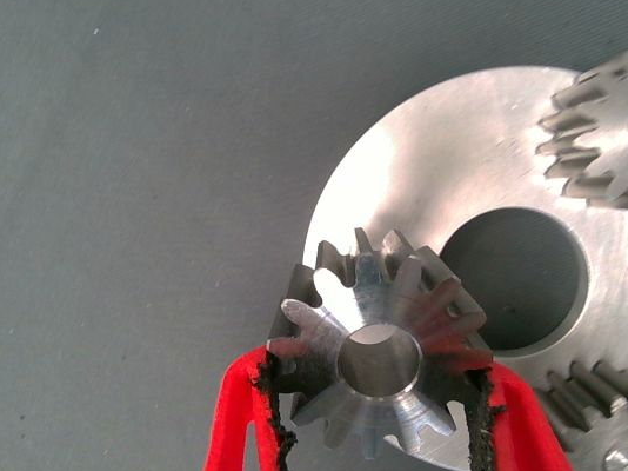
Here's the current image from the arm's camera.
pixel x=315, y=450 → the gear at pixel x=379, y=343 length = 94 mm
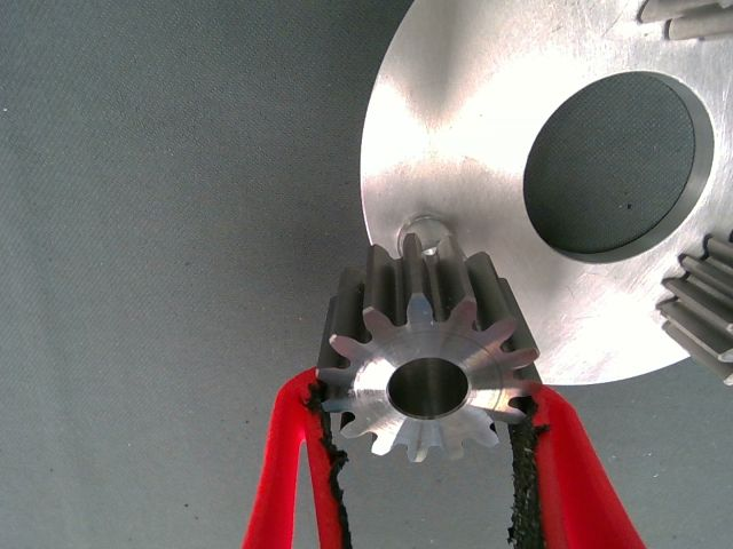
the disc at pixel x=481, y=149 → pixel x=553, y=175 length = 25 mm
